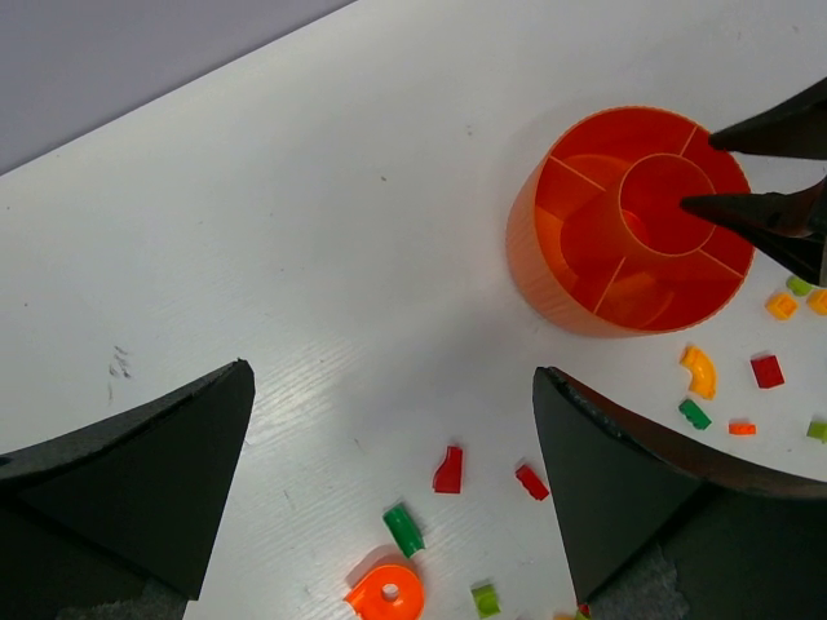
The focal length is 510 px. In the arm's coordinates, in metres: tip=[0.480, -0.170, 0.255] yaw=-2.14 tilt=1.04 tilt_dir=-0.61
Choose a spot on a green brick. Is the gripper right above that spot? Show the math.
Green brick: pixel (690, 410)
Going straight down, the gripper lands at: (386, 384)
Error right in the image ≈ 0.240 m
Error up in the image ≈ -0.017 m
Image right, in the arm's axes = (cos(yaw), sin(yaw)) = (cos(-2.14), sin(-2.14)) = (-0.539, -0.842)
Image up, in the arm's axes = (-sin(yaw), cos(yaw)) = (0.842, -0.539)
Move = error right × image right + error up × image up = 0.240 × (-0.539, -0.842) + (-0.017) × (0.842, -0.539) = (-0.144, -0.193) m
Target = tip + move = (0.480, -0.170) + (-0.144, -0.193) = (0.336, -0.363) m
Distance to move = √((-0.144)² + (-0.193)²) = 0.241 m
Lined up (within 0.02 m)? 0.241 ≥ 0.02, so no
